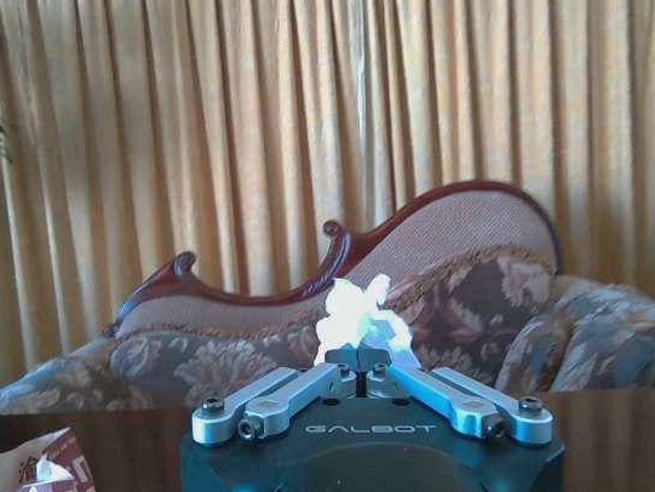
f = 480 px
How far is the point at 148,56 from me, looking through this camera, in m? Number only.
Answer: 2.24
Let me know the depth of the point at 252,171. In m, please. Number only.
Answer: 2.25
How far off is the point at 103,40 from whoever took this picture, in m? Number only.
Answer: 2.24
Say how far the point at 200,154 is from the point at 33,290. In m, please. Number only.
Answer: 1.09
